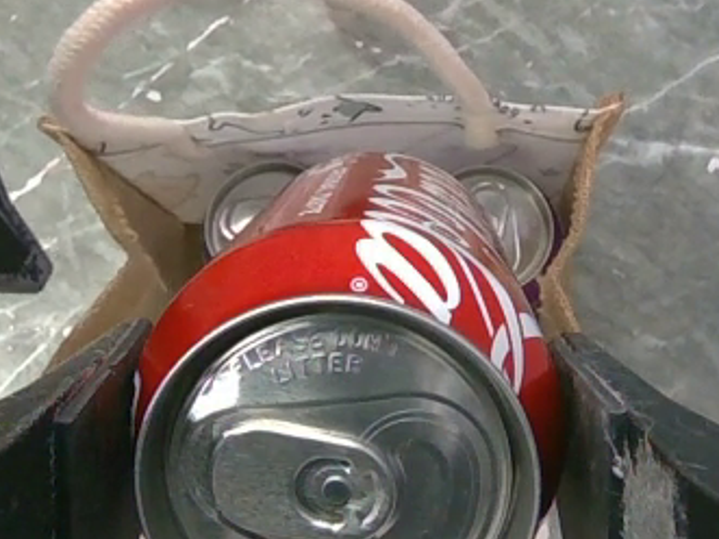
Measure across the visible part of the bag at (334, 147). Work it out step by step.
True size ≈ 20.0 cm
Edges: (72, 163), (610, 132)
Apparent size = sqrt((610 - 72)^2 + (163 - 132)^2) = 539 px
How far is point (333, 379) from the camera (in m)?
0.112
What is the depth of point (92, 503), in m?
0.101
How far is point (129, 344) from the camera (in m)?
0.130
